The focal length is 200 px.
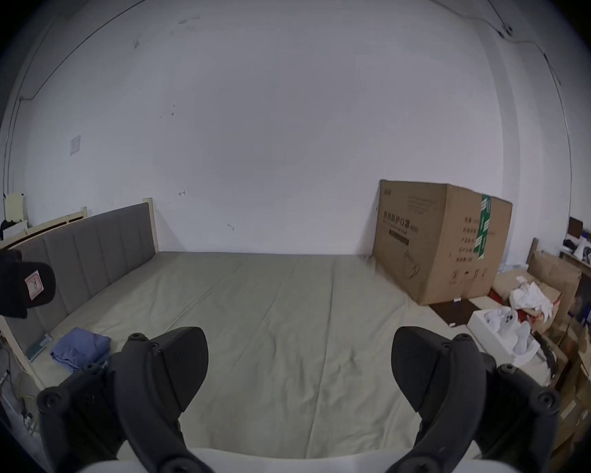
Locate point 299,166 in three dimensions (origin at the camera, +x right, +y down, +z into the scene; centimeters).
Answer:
(2.1, -40.8, 109.0)

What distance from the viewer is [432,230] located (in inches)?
25.40

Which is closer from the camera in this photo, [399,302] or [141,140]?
[399,302]

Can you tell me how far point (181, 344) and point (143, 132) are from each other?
5.180 ft

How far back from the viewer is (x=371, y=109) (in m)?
0.982

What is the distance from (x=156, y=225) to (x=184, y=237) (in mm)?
249

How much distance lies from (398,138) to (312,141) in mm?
558

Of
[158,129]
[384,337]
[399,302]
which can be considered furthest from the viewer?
[158,129]

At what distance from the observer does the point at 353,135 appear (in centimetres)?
103.6

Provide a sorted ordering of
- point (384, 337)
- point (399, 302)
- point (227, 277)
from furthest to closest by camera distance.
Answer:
1. point (227, 277)
2. point (399, 302)
3. point (384, 337)

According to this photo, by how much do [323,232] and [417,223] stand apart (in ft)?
1.903

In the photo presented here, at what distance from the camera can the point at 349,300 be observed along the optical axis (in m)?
0.729

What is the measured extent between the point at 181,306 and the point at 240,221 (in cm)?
65.3

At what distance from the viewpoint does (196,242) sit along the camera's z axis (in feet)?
3.934

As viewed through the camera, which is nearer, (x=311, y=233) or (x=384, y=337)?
(x=384, y=337)

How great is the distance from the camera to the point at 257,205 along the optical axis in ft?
3.764

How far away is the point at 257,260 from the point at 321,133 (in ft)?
2.709

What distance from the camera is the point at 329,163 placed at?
1088mm

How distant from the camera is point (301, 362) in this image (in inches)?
17.41

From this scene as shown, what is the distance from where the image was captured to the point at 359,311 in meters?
0.658

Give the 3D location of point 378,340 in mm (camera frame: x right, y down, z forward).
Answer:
(253, 317, 509)

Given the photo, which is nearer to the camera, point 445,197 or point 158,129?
point 445,197

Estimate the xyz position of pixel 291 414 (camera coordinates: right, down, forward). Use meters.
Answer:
(-0.011, 0.370, 0.295)
